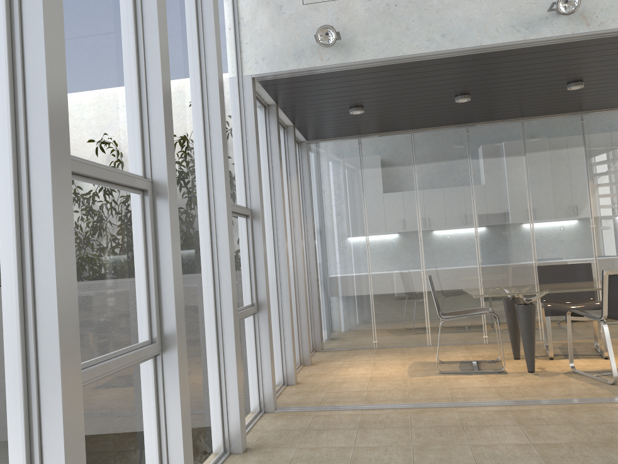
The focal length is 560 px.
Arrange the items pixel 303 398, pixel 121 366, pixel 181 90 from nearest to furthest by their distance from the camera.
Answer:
pixel 121 366 < pixel 181 90 < pixel 303 398

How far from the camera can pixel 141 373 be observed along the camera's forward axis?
2.50m

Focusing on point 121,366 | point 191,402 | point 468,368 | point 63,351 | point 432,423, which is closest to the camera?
point 63,351

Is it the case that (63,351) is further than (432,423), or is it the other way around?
(432,423)

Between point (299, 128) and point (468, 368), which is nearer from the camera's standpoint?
point (468, 368)

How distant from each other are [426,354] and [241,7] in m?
4.15

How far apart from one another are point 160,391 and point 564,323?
552 centimetres

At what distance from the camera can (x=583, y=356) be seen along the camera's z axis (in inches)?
223

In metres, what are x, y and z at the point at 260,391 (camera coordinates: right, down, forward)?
(-0.38, 1.26, 4.40)

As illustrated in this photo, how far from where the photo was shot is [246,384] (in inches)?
161

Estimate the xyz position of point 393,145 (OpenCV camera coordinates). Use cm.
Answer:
(106, -110, 707)

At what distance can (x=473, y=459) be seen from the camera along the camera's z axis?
3119 millimetres

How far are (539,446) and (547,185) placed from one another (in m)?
4.23

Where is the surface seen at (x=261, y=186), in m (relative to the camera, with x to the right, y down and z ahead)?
(-0.39, -0.37, 4.55)

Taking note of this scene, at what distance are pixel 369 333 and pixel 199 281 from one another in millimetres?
4067

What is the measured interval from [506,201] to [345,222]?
1993 millimetres

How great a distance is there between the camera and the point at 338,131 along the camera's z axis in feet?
22.3

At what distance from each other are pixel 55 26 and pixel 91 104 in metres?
0.44

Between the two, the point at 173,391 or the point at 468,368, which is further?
the point at 468,368

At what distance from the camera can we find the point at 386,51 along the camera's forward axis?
14.3ft

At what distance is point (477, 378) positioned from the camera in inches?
199

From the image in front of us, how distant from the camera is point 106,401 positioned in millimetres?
2183

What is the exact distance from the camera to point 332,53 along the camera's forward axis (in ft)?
14.5
